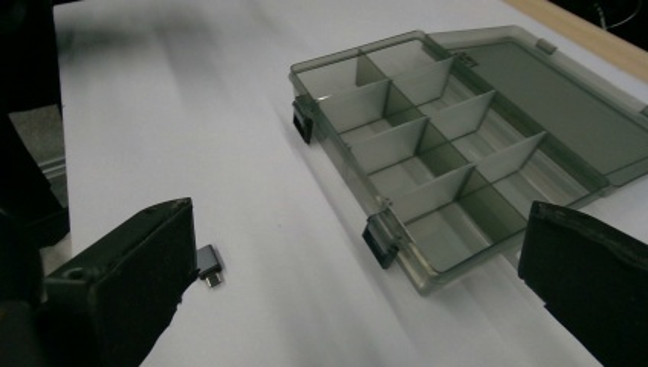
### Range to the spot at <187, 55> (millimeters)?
351 mm

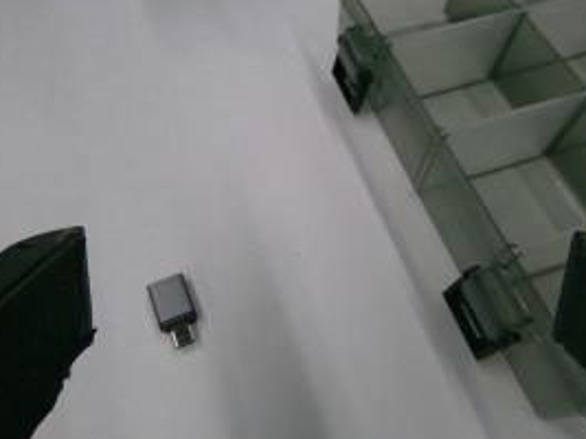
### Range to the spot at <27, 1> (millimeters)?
263 mm

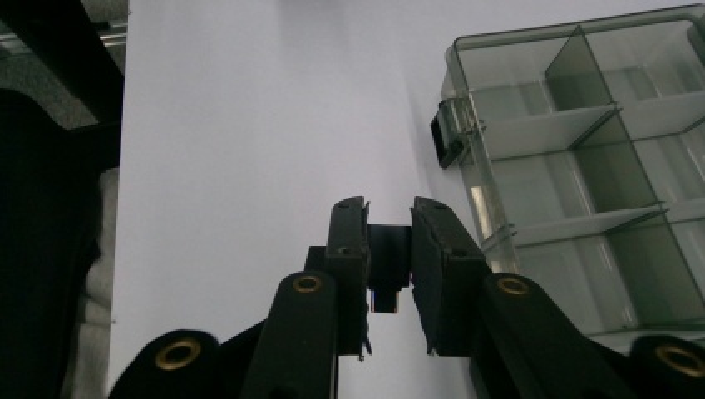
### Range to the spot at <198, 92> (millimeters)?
221 mm

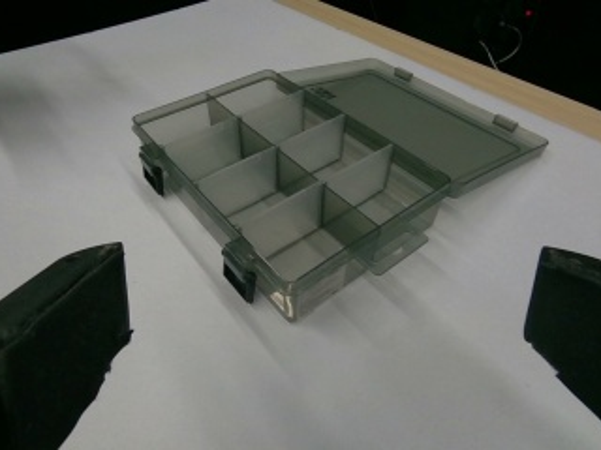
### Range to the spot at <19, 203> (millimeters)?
297 mm

